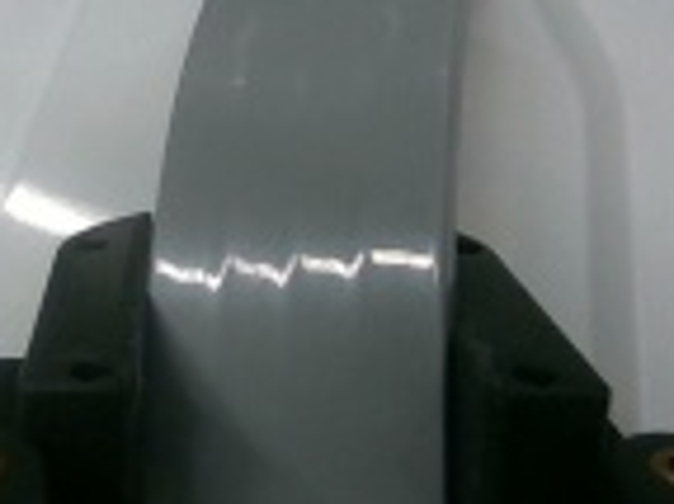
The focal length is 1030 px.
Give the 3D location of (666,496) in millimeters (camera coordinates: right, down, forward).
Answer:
(21, 16, 72)

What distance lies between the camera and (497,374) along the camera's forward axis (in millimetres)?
77

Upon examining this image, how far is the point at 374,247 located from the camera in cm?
8.7

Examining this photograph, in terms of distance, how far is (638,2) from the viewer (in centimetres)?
17.2

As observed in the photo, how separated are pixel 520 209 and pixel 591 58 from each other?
1.46 inches

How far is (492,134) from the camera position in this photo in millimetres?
148

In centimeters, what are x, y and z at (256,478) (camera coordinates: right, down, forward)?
(-0.7, 1.8, 8.1)

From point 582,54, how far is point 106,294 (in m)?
0.103

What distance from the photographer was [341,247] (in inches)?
3.41

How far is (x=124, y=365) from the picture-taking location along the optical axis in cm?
7.4

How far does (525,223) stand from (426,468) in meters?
0.062

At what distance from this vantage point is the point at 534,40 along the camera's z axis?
0.540 feet

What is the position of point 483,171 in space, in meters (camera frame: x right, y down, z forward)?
(0.019, -0.011, 0.143)

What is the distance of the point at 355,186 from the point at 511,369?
21 mm

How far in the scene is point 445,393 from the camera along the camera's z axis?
0.272 feet

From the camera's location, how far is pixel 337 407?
0.082 m

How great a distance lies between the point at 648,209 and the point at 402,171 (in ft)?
0.204
